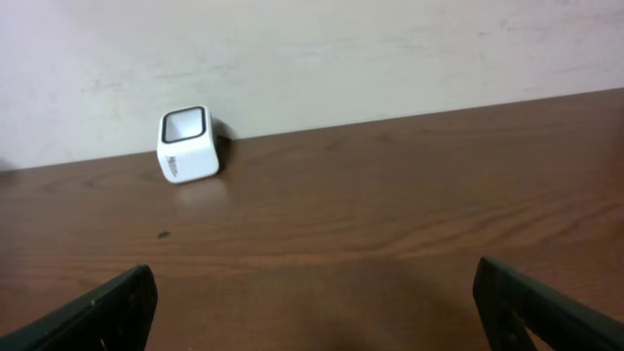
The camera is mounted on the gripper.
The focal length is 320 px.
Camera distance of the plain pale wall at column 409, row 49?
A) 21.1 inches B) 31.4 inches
A
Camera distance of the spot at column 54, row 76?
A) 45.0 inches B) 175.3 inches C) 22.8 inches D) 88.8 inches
C
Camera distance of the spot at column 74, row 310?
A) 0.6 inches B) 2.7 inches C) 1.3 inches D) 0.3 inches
B
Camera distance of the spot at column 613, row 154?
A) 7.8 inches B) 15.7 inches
B
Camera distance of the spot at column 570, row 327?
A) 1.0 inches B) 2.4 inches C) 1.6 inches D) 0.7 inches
B
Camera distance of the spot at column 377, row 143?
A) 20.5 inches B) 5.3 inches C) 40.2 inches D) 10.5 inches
A
